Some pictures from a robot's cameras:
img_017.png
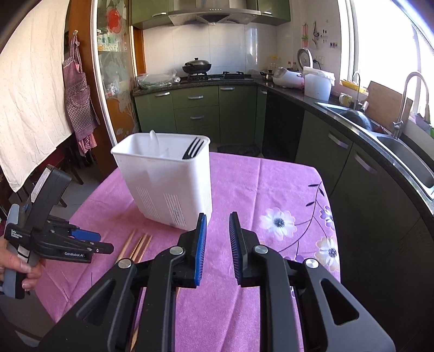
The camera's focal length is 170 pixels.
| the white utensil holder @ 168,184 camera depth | 21.1 cm |
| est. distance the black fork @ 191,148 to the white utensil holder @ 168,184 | 5.8 cm |
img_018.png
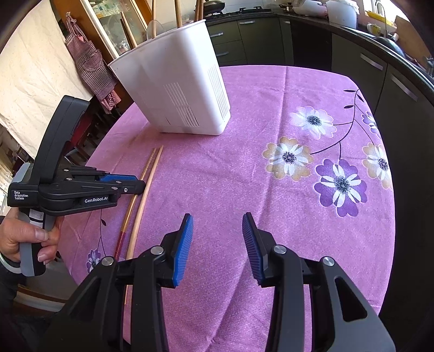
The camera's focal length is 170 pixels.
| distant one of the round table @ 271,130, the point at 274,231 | the round table @ 271,130 |
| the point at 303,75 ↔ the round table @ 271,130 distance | 20.3 cm |
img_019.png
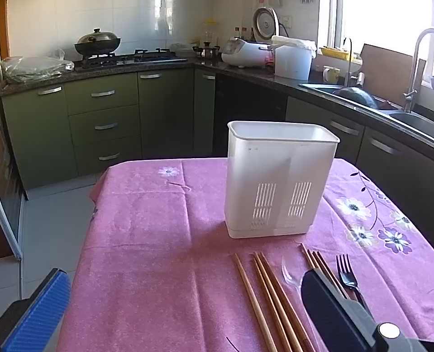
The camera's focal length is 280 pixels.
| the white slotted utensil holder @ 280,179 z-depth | 35.2 cm |
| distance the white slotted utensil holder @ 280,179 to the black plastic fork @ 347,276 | 16.5 cm |
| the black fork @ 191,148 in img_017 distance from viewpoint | 22.2 cm |
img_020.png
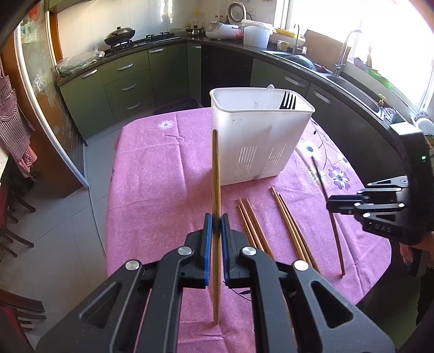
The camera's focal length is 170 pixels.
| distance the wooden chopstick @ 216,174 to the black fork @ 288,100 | 18.6 cm |
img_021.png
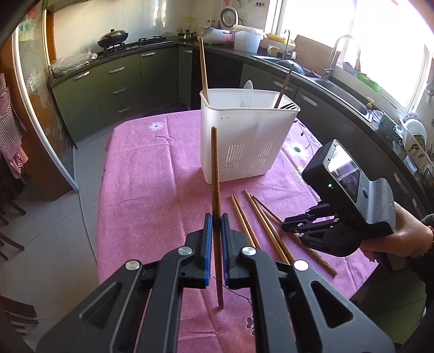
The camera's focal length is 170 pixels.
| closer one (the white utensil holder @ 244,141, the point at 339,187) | the point at 339,187 |
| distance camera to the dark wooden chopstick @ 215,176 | 13.8 cm |
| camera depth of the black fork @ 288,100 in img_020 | 22.7 cm |
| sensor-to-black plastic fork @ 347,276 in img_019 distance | 33.4 cm |
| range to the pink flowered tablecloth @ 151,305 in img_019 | 28.4 cm |
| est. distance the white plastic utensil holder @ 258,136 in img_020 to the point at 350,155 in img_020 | 72.2 cm |
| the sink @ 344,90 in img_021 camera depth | 79.2 cm |
